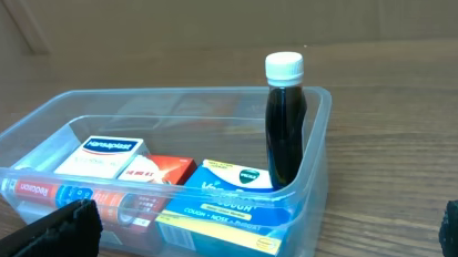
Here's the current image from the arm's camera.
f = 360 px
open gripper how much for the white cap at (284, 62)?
I'd say 2.9 cm.
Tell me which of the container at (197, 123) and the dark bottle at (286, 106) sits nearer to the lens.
The dark bottle is closer to the camera.
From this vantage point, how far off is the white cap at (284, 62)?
About 27.7 cm.
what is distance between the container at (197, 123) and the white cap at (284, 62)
approx 14.5 cm
